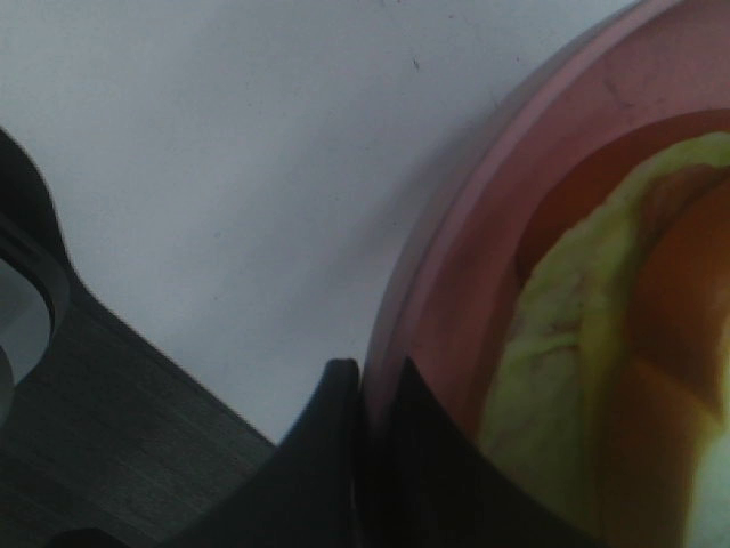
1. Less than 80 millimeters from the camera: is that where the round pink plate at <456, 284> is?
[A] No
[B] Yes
[A]
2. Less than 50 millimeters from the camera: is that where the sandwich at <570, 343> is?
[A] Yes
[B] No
[B]
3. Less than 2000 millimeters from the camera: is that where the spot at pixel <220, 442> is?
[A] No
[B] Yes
[B]
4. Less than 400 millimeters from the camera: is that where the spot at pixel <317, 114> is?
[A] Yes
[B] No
[A]
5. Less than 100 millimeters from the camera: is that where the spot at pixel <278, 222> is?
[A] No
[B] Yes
[A]
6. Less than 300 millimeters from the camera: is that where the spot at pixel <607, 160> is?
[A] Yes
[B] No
[A]
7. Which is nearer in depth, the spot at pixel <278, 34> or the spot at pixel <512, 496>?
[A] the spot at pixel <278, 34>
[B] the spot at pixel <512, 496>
[B]
